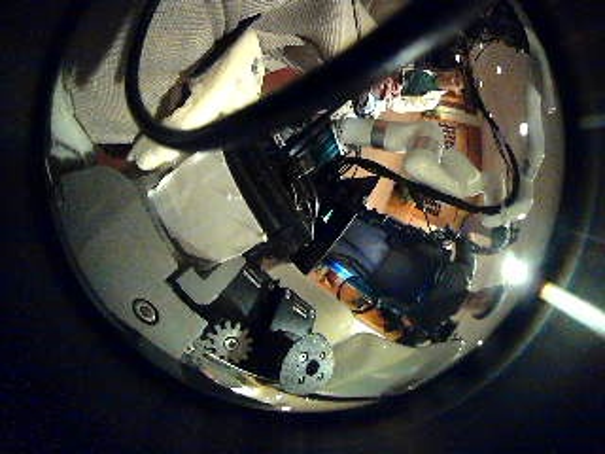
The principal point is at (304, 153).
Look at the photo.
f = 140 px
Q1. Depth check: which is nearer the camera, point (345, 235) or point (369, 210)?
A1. Point (369, 210)

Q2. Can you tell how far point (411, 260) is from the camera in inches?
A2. 17.5 inches

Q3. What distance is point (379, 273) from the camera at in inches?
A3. 18.6 inches

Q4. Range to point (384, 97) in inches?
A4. 28.8 inches

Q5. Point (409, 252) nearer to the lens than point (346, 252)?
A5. Yes

